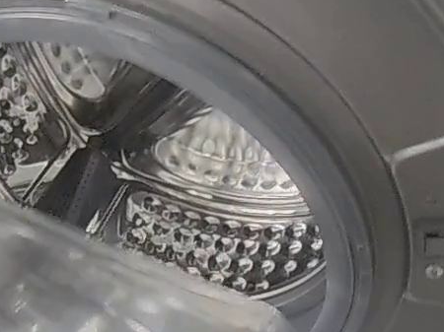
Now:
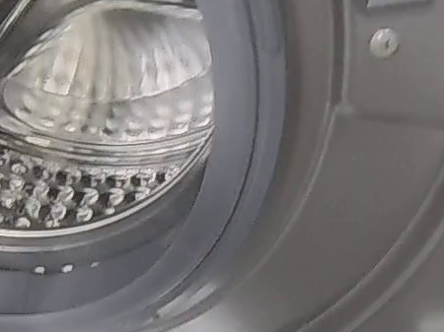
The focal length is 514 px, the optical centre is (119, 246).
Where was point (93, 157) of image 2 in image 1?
[233, 214]
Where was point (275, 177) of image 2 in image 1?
[362, 324]
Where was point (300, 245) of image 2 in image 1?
out of view
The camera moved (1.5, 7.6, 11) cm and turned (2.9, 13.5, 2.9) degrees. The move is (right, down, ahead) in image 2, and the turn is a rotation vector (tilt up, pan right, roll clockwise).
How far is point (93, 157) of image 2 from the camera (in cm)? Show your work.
Match in image 1: (233, 214)
Lens distortion: small
Without the rotation = (233, 214) rotated by (-2.9, -13.5, -2.9) degrees = (109, 238)
Parallax in y = 238 - 157 = 81 px
Pixels from centre = 238 - 246 = -8 px
Depth = (focal length * move down - pixels from centre * move ahead) / parallax = (514 * 7.6 - (-8) * 11) / 81 = (3906.4 - (-88)) / 81 = 3994.4 / 81 = 49.3 cm
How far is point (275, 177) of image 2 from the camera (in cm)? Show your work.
Match in image 1: (362, 324)
Lens distortion: too large to triangulate
Depth by eye ~ 17.7 cm
